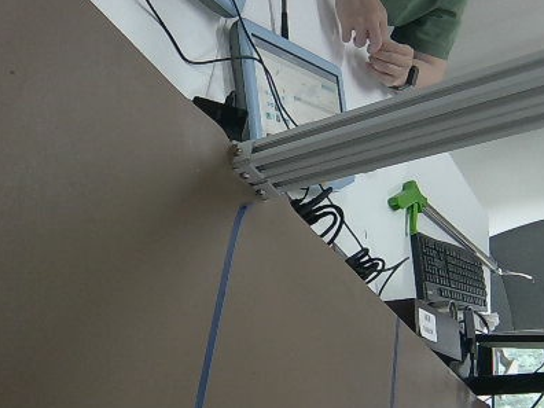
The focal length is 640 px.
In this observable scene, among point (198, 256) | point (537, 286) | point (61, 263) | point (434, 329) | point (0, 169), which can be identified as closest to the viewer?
point (0, 169)

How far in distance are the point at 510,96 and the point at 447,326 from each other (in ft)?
2.582

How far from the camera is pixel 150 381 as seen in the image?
1.677 ft

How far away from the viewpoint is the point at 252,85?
88.4 cm

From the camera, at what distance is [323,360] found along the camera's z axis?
0.755 m

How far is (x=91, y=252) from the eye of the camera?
487mm

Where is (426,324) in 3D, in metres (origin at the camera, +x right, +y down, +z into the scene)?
(0.273, 0.215, 1.153)

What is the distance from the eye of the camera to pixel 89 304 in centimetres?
47.5

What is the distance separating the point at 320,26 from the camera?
1190mm

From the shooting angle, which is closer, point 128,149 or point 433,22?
point 128,149

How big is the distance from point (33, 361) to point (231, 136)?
43.5cm

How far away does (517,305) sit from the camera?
2382 millimetres

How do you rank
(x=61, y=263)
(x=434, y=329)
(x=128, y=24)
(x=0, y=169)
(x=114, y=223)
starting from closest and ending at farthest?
1. (x=0, y=169)
2. (x=61, y=263)
3. (x=114, y=223)
4. (x=128, y=24)
5. (x=434, y=329)

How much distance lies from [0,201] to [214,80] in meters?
0.477

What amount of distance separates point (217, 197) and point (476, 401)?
0.787 meters

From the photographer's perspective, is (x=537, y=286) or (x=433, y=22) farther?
(x=537, y=286)

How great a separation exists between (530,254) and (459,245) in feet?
2.662

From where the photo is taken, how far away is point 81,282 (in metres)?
0.473

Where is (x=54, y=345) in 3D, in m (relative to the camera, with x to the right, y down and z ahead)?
(-0.155, 0.101, 0.439)

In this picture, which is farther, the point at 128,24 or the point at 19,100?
the point at 128,24

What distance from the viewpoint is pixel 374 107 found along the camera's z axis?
0.594 m

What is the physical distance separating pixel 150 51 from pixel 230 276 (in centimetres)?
30.5

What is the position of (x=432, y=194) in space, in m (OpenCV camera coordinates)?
(0.370, -0.021, 1.535)
